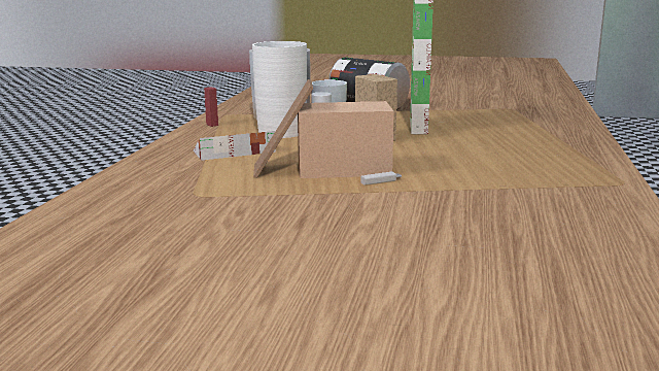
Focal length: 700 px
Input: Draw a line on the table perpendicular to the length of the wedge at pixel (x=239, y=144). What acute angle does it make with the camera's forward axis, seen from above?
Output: 22°
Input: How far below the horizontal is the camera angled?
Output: 18°
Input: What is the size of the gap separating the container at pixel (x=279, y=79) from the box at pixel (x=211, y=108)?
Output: 7 cm
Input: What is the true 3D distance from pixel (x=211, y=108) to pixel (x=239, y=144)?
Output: 17 cm
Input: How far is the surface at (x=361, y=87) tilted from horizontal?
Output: 90°
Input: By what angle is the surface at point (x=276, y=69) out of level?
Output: 90°
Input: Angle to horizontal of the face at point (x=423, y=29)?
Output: 90°
